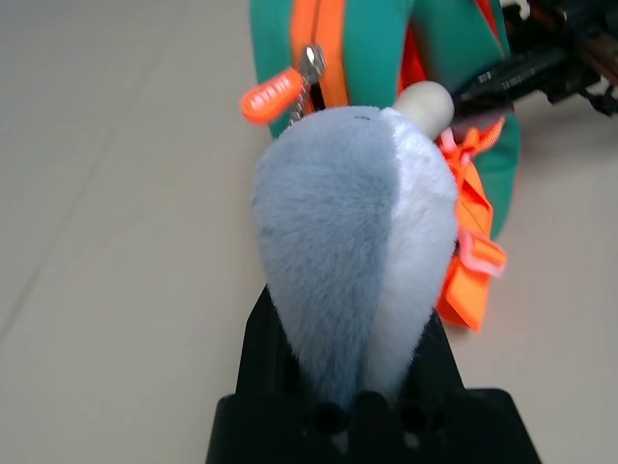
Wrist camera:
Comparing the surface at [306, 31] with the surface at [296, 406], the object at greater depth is the surface at [306, 31].
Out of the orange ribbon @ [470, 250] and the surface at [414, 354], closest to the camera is the surface at [414, 354].
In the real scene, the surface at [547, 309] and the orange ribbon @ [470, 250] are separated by 9.6 centimetres, point to point.
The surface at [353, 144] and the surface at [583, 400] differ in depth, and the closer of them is the surface at [353, 144].
